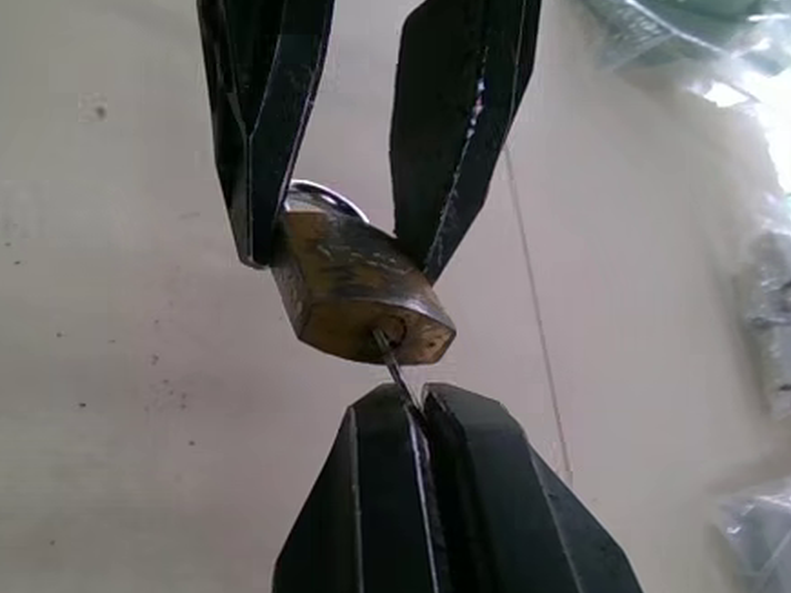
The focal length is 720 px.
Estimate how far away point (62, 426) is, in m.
0.166
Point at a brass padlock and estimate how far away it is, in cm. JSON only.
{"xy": [346, 282], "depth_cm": 9.8}
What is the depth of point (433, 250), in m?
0.113
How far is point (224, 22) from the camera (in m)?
0.098
